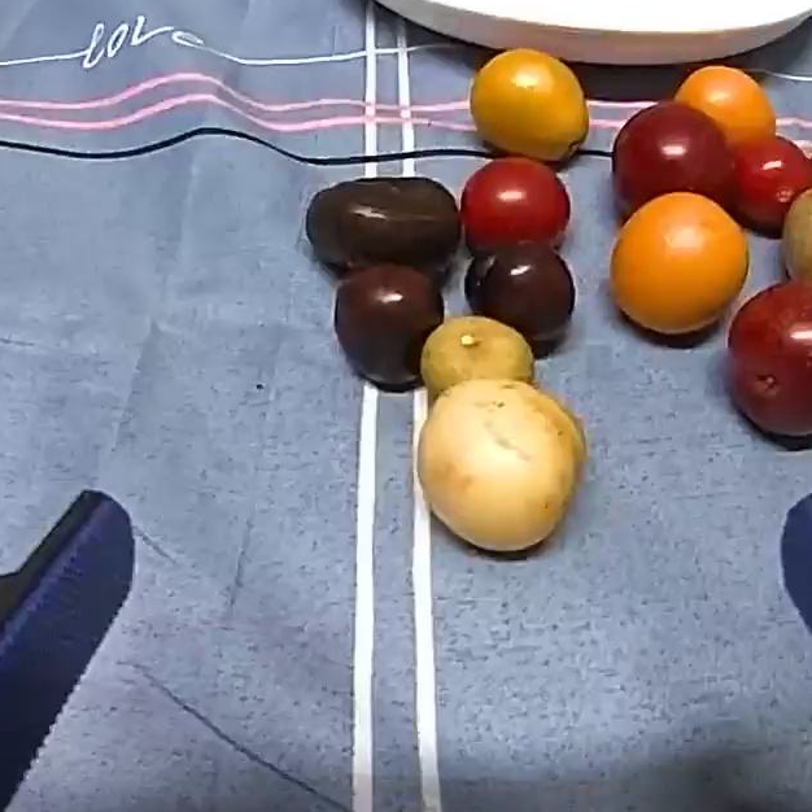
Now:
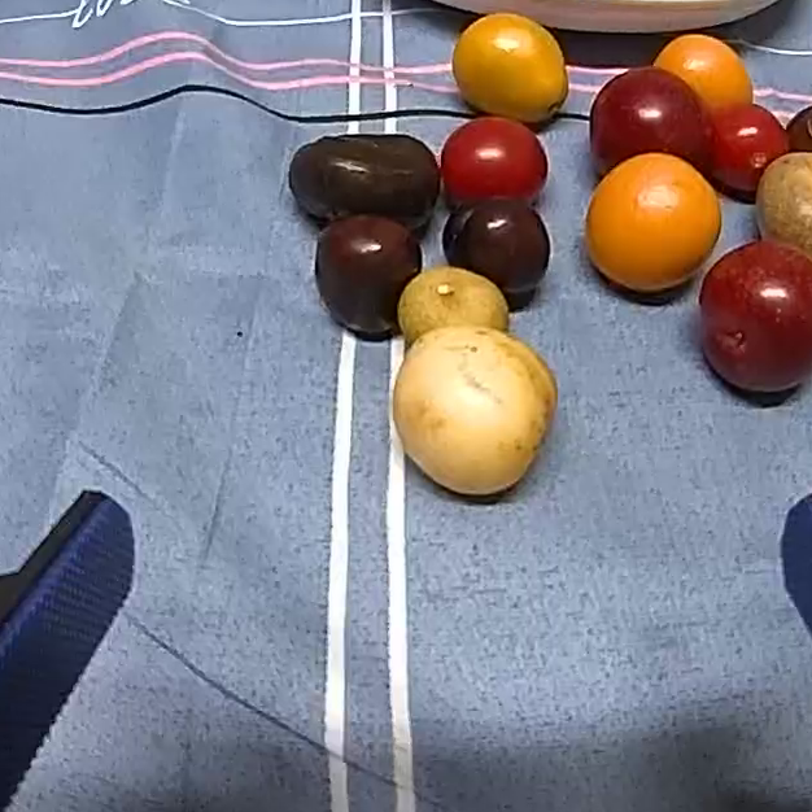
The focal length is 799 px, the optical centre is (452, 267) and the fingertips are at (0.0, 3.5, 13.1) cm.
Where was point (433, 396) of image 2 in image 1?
[460, 453]
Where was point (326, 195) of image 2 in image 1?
[346, 242]
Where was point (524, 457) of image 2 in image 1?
[554, 512]
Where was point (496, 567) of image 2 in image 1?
[526, 624]
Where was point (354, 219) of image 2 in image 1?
[375, 269]
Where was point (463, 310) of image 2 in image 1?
[488, 361]
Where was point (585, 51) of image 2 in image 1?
[605, 84]
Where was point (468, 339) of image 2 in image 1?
[495, 393]
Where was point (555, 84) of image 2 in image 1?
[576, 121]
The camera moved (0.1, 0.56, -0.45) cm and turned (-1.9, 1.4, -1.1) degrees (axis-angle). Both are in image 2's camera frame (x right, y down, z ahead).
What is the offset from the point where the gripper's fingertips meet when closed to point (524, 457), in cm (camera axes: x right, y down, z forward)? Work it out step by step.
Match in image 1: (554, 512)
Lens distortion: too large to triangulate
Depth ≈ 16.7 cm
Right of the camera = (x - centre x) · depth / focal length = (524 - 452) · 16.7 / 799 = 1.5 cm
Down from the camera = (y - centre y) · depth / focal length = (457 - 267) · 16.7 / 799 = 4.0 cm
From the fingertips = (right, down, depth) - fingertips = (1.5, 4.0, 16.7) - (0.0, 3.5, 13.1) = (1.5, 0.5, 3.6) cm
Between the fingers? no
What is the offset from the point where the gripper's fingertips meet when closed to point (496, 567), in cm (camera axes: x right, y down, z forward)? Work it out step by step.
Match in image 1: (526, 624)
Lens distortion: too large to triangulate
Depth ≈ 16.7 cm
Right of the camera ≈ 1.0 cm
Down from the camera ≈ 6.6 cm
From the fingertips = (right, down, depth) - fingertips = (1.0, 6.6, 16.7) - (0.0, 3.5, 13.1) = (1.0, 3.1, 3.6) cm
Between the fingers? no
